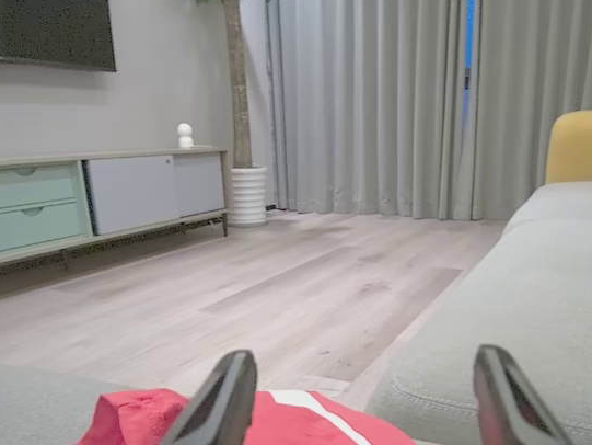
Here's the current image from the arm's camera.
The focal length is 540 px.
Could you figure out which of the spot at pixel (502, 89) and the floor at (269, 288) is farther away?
The spot at pixel (502, 89).

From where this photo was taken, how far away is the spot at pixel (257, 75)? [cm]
Approx. 405.5 centimetres.

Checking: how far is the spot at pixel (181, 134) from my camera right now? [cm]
Approx. 317.4 centimetres.

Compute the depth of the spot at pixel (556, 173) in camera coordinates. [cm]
Approx. 251.4 centimetres.

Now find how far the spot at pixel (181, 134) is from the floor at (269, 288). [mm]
Approx. 1398 millimetres.

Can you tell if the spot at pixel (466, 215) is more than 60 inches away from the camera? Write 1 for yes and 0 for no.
1

